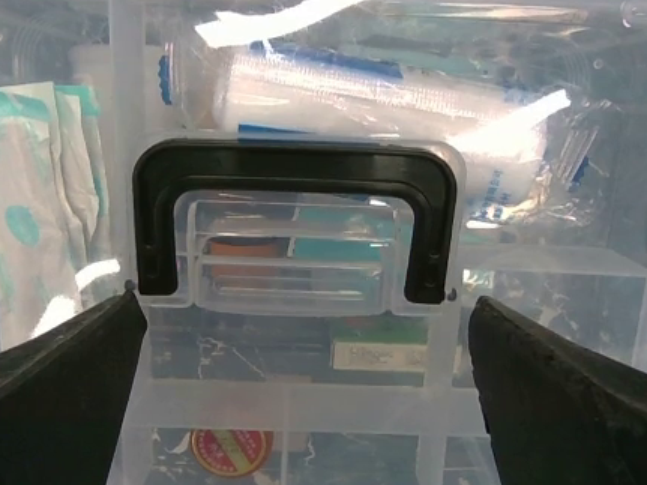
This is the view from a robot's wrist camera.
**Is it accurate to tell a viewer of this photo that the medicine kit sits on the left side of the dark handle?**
no

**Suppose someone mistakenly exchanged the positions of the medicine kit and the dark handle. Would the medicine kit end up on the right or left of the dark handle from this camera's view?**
left

